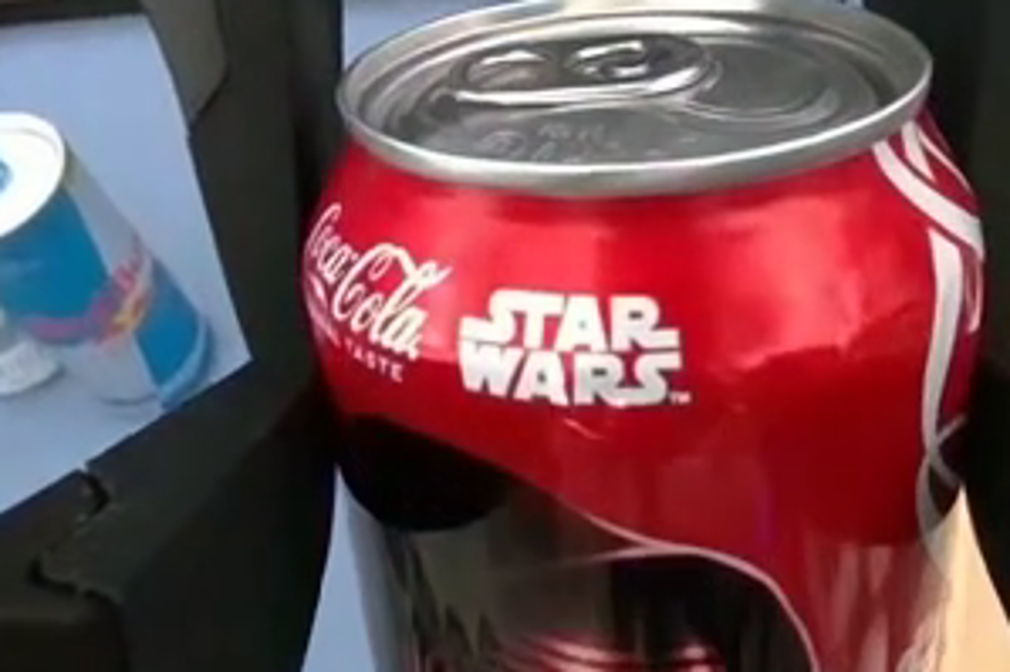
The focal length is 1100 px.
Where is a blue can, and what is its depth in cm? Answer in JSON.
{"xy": [8, 204], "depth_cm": 34.6}
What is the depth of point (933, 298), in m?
0.085
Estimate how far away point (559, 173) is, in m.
0.082
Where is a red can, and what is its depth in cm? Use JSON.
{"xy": [646, 238], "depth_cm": 8.0}
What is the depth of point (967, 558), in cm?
33.3
